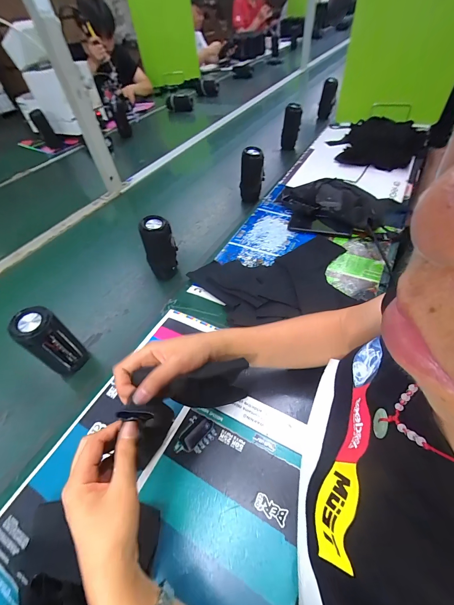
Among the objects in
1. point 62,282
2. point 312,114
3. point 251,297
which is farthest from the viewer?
point 312,114

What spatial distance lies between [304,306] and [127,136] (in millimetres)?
1302

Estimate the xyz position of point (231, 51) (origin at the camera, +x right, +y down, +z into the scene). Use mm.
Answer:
(27, -1561, 1675)

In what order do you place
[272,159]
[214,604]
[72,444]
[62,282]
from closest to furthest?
[214,604] → [72,444] → [62,282] → [272,159]

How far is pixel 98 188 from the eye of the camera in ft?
4.119

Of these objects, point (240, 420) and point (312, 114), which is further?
point (312, 114)

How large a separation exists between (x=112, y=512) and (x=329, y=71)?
216.1 centimetres

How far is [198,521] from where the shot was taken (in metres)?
0.346

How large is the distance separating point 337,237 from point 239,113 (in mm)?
1015

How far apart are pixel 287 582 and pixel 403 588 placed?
223 mm

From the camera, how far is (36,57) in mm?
960

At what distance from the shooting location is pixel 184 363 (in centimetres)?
32.0

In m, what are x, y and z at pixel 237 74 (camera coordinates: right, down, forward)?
(0.065, -1.376, 1.628)

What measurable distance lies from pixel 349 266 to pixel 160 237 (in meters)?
0.417

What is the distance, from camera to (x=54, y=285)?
2.451ft

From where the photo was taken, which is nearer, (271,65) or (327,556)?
(327,556)

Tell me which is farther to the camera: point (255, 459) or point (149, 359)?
point (255, 459)

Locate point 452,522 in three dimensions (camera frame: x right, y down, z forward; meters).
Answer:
(0.120, 0.116, 0.143)

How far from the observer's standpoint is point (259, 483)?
36.5cm

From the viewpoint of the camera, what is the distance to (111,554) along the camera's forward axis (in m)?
0.220

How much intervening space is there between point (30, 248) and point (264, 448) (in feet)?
2.657

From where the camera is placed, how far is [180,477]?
37.8 cm

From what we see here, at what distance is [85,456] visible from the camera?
10.54 inches
